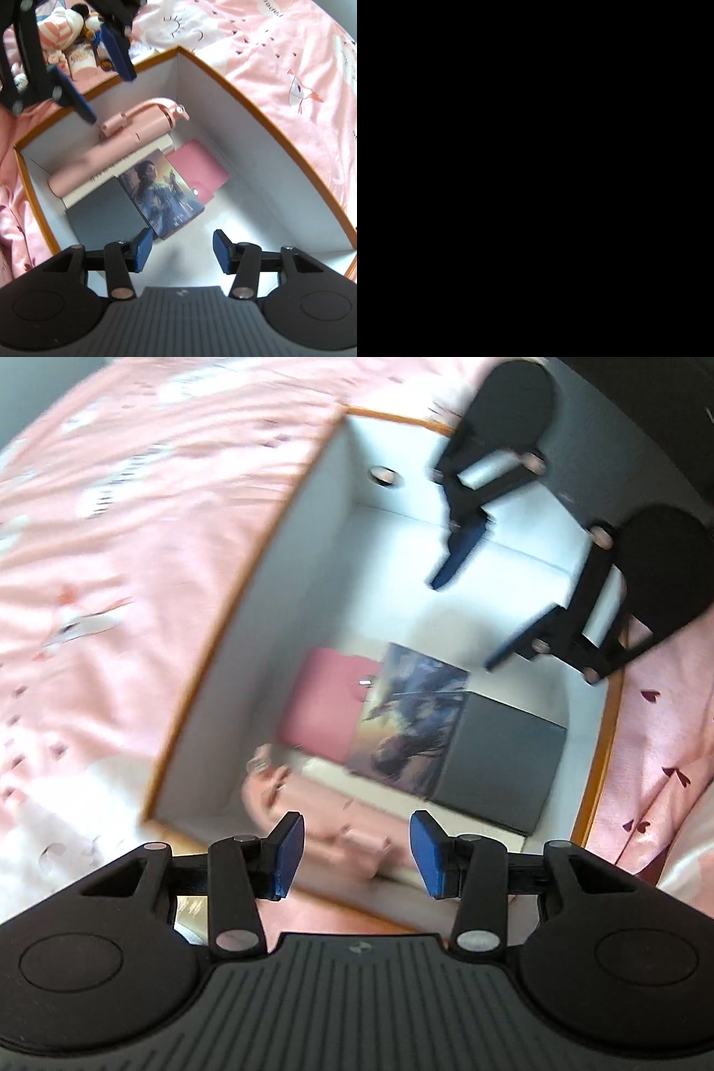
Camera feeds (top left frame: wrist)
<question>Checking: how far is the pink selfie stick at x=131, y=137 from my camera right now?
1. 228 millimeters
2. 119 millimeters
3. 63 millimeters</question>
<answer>1. 228 millimeters</answer>
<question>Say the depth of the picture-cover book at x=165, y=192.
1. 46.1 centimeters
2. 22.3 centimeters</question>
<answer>2. 22.3 centimeters</answer>
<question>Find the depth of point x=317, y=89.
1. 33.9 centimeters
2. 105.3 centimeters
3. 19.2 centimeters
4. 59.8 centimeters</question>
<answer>1. 33.9 centimeters</answer>
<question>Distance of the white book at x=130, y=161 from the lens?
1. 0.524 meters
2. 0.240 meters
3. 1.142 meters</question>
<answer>2. 0.240 meters</answer>
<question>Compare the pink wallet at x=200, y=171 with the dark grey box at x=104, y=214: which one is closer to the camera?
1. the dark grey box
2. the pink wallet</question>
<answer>1. the dark grey box</answer>
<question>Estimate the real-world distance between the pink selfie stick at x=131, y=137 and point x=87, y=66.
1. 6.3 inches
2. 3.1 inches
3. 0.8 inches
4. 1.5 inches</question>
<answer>1. 6.3 inches</answer>
